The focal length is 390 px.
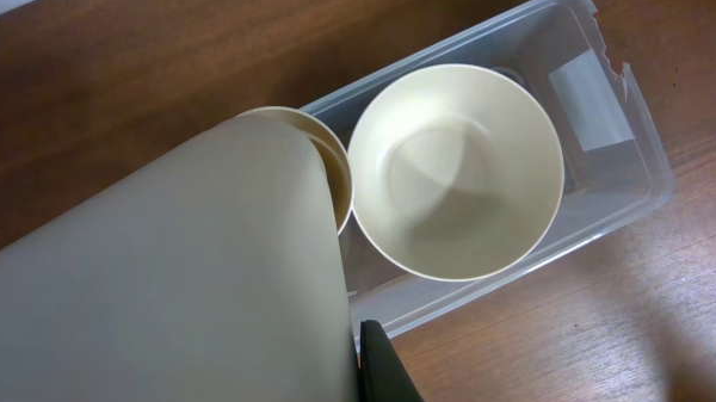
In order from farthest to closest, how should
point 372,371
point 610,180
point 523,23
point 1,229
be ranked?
point 1,229 → point 610,180 → point 523,23 → point 372,371

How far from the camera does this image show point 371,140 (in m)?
0.341

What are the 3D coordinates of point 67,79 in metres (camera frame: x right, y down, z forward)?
(-0.297, -0.124, 0.392)

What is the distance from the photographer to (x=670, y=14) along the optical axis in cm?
39.3

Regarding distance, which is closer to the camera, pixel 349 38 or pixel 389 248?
pixel 389 248

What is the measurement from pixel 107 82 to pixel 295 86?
19.2 centimetres

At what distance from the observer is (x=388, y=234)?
345 mm

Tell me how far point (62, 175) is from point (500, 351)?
481mm

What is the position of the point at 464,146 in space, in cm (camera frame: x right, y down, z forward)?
(10.1, -5.2, 36.7)

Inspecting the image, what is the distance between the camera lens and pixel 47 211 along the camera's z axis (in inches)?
15.36

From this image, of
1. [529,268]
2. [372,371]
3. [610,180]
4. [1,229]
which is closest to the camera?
[372,371]

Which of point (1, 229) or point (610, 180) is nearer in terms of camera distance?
point (610, 180)

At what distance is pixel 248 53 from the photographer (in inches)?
15.43

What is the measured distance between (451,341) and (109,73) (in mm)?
443

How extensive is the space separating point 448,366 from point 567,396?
0.127 m

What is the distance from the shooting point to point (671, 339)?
1.287ft

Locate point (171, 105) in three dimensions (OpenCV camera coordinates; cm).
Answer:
(-19.0, -9.7, 39.1)

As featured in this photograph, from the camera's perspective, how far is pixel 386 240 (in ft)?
1.091

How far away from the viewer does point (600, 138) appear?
0.341m

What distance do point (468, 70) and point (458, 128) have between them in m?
0.067

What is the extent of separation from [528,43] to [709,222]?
0.866ft

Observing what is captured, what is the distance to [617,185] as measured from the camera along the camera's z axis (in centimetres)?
35.0
